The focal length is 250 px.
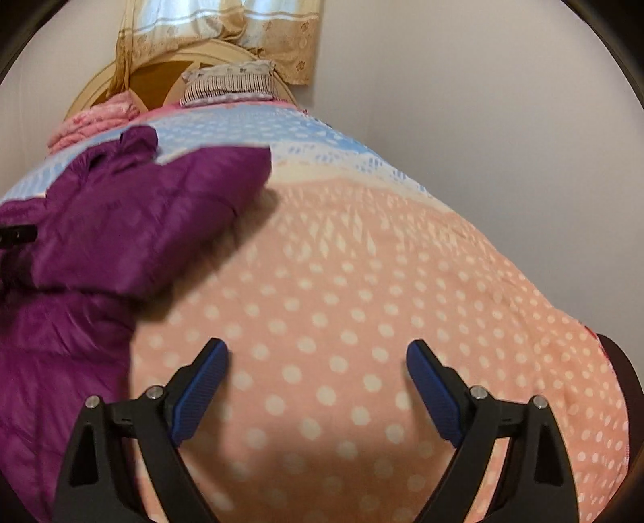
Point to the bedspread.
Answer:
(362, 281)

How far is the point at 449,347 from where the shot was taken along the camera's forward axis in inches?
5.29

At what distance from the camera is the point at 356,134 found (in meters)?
1.675

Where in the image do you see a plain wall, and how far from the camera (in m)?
(483, 120), 0.733 m

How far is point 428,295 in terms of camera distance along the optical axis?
16.5cm

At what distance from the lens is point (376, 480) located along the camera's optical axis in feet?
0.256

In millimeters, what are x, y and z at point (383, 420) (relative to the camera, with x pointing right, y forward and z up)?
(33, 100, -69)

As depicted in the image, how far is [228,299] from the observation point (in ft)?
0.474

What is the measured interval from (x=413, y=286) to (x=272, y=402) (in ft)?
0.408

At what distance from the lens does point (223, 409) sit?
3.79 inches

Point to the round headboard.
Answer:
(160, 76)

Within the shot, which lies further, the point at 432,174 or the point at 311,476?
the point at 432,174

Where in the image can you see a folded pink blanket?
(93, 120)

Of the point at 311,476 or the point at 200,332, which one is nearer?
the point at 311,476

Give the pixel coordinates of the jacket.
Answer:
(120, 225)

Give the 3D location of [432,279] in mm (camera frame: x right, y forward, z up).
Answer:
(93, 179, -3)

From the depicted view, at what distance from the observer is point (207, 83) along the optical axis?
0.991 metres

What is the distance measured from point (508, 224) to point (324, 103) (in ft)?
4.687

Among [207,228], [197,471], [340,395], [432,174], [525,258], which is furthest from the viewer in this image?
[432,174]

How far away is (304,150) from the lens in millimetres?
390

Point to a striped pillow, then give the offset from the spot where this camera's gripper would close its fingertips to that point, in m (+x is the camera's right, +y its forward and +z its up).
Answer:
[229,86], offset (-0.476, 0.900, 1.091)

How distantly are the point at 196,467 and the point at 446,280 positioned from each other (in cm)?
20.6

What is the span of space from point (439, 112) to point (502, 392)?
1.346 metres
